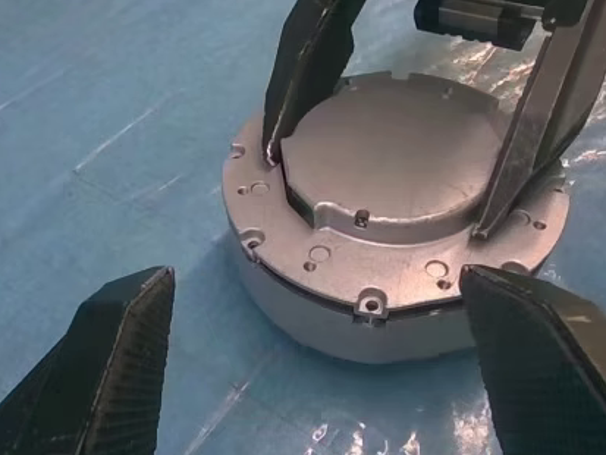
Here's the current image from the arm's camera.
I'm trying to figure out if pixel x=204, y=27 or the motor housing at x=369, y=282 is closer to the camera. Which? Format: JSON
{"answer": "motor housing at x=369, y=282"}

Depth to the lid at x=395, y=157, please. Measure in cm. Format: JSON
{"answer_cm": 15.9}

Which of the two, pixel x=143, y=373 or pixel x=244, y=443, is further from the camera? Format: JSON
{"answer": "pixel x=244, y=443"}

